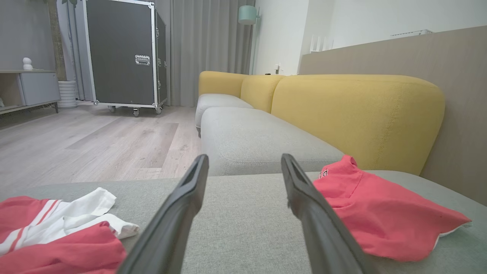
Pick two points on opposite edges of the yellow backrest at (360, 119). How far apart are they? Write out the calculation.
True size ≈ 109.1 cm
Edge pixels: (271, 110), (439, 128)
Size in the image = √((439 - 271)² + (128 - 110)²) = 169 px
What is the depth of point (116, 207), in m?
0.289
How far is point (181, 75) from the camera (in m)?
3.260
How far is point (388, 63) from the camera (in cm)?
97.3
